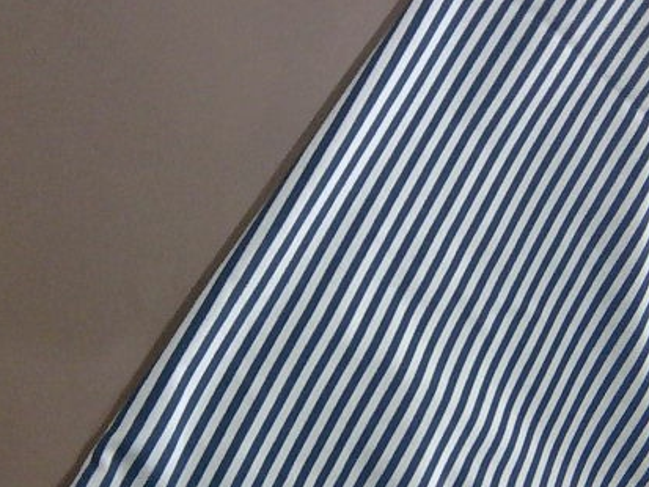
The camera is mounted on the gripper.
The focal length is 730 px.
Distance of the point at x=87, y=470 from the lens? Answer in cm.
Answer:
24.3 centimeters
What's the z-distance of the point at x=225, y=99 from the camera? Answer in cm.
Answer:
26.9 centimeters
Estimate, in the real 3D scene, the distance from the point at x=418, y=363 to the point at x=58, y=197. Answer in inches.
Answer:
5.9 inches
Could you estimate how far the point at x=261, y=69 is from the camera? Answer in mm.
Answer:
273 millimeters
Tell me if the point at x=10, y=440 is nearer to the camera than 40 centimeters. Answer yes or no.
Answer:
yes
